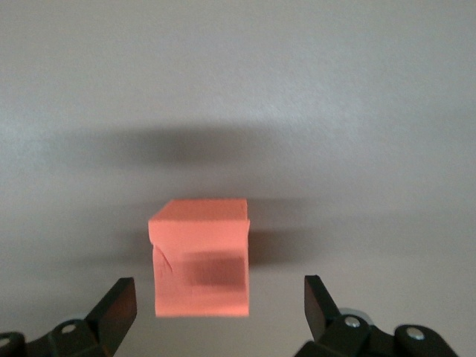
Q1. What distance is the block from the robot's fingertips, in inches?
A1. 1.2

